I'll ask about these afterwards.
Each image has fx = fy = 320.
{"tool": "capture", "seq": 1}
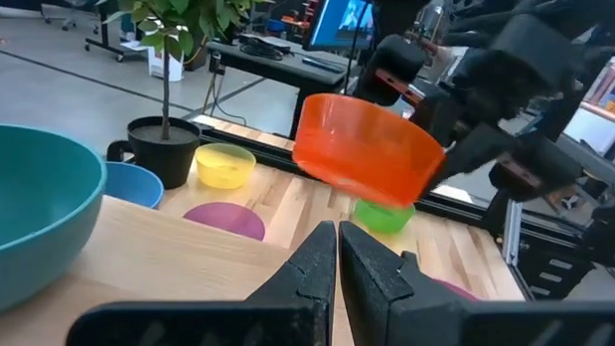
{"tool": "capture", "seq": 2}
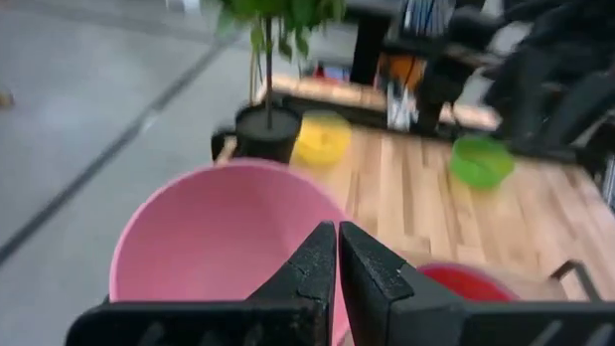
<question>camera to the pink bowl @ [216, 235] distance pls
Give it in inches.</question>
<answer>The camera is separated from the pink bowl @ [216, 235] by 10.0in.</answer>
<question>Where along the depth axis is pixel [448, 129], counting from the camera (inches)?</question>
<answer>The picture puts pixel [448, 129] at a depth of 28.9in.</answer>
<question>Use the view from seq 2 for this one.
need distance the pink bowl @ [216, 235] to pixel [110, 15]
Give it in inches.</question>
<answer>Straight-line distance, the pink bowl @ [216, 235] to pixel [110, 15]: 154.6in.</answer>
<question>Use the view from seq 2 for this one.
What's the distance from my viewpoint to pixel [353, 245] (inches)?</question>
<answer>In camera coordinates, pixel [353, 245] has a depth of 3.3in.</answer>
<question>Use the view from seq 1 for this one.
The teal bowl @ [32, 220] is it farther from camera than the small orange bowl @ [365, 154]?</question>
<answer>yes</answer>
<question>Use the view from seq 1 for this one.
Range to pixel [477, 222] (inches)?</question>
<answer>The scene depth at pixel [477, 222] is 28.0in.</answer>
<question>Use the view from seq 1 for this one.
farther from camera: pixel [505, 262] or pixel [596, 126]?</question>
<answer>Comparing pixel [596, 126] and pixel [505, 262], the more distant object is pixel [596, 126].</answer>
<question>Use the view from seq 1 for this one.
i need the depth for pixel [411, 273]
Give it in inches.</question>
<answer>In camera coordinates, pixel [411, 273] has a depth of 2.7in.</answer>
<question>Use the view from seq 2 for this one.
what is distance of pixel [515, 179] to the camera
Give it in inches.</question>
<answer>The camera is separated from pixel [515, 179] by 25.8in.</answer>
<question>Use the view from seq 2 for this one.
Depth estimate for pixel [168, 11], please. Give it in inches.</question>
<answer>Pixel [168, 11] appears at a camera distance of 135.1in.</answer>
